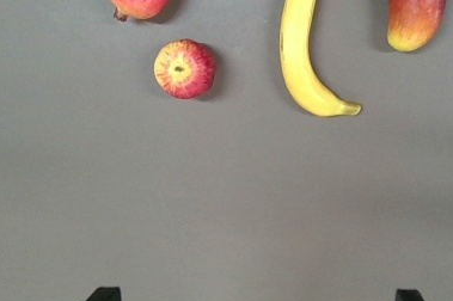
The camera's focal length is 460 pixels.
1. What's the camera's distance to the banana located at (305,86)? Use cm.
Maybe 56.8 cm.
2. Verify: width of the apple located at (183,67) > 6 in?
no
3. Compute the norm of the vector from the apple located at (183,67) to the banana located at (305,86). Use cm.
About 14.8 cm, straight-line.
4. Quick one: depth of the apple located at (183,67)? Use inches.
About 21.6 in from the camera.
